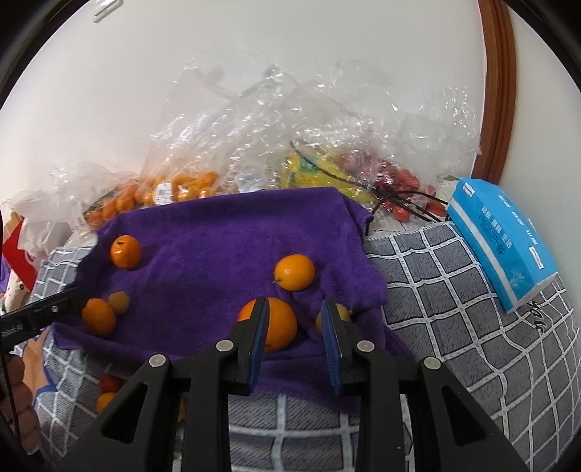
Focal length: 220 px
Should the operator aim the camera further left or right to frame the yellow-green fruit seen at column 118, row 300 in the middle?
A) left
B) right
A)
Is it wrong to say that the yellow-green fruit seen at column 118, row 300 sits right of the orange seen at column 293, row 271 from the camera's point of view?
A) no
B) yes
B)
